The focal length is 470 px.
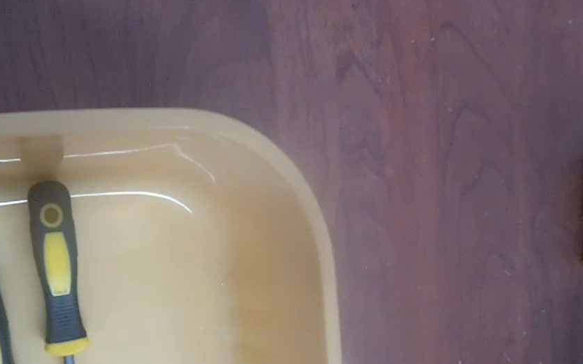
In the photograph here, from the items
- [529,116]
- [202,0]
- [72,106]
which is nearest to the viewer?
[72,106]

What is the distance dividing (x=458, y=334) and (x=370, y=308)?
2.40 inches

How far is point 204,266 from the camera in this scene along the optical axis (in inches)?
7.96

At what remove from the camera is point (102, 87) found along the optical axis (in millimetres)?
188

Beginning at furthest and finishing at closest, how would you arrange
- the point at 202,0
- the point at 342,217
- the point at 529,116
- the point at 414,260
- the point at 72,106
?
the point at 529,116
the point at 414,260
the point at 342,217
the point at 202,0
the point at 72,106

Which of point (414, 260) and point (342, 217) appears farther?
point (414, 260)

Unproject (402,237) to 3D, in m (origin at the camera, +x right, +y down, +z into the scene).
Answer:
(0.055, 0.029, 0.260)

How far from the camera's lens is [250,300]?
0.194 meters

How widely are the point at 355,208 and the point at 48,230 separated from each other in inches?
5.88

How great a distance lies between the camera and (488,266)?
0.946 feet

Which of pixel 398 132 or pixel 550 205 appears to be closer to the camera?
pixel 398 132

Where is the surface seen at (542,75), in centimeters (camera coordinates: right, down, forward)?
(13.3, -5.1, 31.2)

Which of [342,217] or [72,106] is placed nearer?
[72,106]

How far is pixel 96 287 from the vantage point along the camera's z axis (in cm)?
17.8

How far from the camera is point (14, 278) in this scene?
0.162m

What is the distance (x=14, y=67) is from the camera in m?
0.172

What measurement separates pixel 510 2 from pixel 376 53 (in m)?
0.090

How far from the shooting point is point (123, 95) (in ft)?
0.633

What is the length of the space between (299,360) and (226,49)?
0.130 meters

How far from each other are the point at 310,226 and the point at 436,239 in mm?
135

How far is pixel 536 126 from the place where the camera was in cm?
31.0

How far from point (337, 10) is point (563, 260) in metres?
0.196

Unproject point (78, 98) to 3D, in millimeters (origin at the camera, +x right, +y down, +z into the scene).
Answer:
(-87, -32, 183)
